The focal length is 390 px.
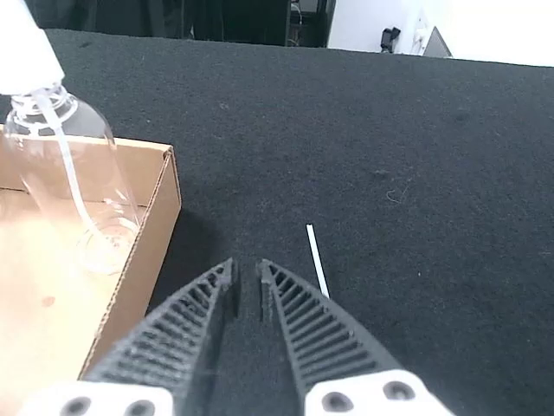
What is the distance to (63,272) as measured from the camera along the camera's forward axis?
9.30 inches

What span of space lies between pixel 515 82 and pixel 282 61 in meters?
0.237

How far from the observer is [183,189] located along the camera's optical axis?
0.293m

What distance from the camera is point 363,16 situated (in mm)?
1973

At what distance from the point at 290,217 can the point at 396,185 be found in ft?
0.293

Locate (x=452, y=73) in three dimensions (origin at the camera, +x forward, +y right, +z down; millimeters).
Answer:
(408, 187, -135)

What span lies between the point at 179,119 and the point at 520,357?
0.301 meters

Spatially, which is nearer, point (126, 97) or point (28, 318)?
point (28, 318)

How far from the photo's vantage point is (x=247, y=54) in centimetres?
41.9

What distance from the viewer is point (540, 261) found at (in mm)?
260

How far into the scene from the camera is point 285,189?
298mm

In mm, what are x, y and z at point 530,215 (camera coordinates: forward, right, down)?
(286, 188, 8)

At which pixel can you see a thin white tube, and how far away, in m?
[317,260], 0.258 m

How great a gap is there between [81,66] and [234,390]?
0.342 metres

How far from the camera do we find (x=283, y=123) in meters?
0.348

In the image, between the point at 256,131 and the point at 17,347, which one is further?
the point at 256,131

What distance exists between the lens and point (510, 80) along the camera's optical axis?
1.317ft
